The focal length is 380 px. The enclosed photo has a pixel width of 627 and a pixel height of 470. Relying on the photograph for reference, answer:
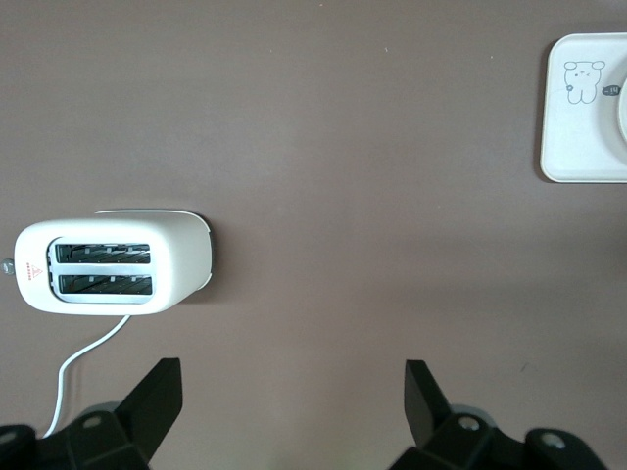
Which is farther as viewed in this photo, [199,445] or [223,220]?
[199,445]

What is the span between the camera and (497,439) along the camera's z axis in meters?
0.10

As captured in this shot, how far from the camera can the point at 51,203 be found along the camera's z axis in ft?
2.12

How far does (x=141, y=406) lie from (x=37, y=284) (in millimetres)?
497

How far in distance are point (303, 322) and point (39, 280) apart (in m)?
0.39

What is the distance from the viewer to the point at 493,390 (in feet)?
2.13

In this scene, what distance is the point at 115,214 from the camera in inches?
22.88

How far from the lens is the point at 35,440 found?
0.335 feet

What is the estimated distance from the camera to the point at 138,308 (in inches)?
19.84

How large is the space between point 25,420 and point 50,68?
631 millimetres

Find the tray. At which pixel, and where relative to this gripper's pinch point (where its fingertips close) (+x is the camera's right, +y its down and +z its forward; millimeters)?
[577,137], offset (417, -221, 423)

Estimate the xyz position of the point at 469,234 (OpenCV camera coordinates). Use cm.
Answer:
(25.0, -0.8, 61.9)

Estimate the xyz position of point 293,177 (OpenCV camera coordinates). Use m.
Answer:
(-0.038, -0.100, 0.621)

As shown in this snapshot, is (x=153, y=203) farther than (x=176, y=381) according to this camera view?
Yes

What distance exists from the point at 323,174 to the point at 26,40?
20.79 inches

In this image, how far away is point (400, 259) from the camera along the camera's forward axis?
24.80 inches

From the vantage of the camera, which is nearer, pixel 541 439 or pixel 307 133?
pixel 541 439

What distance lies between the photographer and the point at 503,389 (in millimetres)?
649
